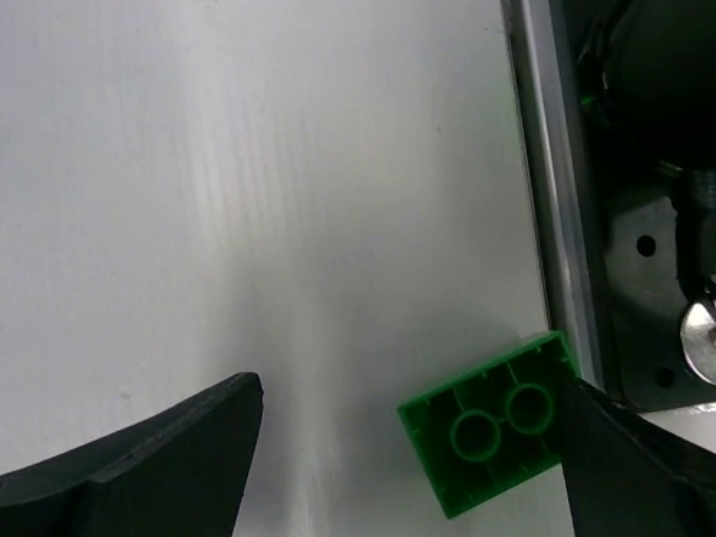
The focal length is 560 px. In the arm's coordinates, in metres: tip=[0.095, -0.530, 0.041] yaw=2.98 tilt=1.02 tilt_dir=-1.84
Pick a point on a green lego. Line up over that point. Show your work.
Green lego: at (482, 431)
Going straight down, the gripper lands at: (398, 389)
Gap right in the image ≈ 0.020 m
Gap up in the image ≈ -0.012 m
Image right, in the arm's axes = (cos(yaw), sin(yaw)) = (cos(2.98), sin(2.98)) = (-0.987, 0.161)
Image up, in the arm's axes = (-sin(yaw), cos(yaw)) = (-0.161, -0.987)
Move = gap right × image right + gap up × image up = 0.020 × (-0.987, 0.161) + (-0.012) × (-0.161, -0.987) = (-0.018, 0.015) m
Goal = tip + move = (0.095, -0.530) + (-0.018, 0.015) = (0.077, -0.515) m
Distance to move = √((-0.018)² + 0.015²) = 0.023 m
Lined up to begin with (within 0.02 m)? 0.023 ≥ 0.02, so no
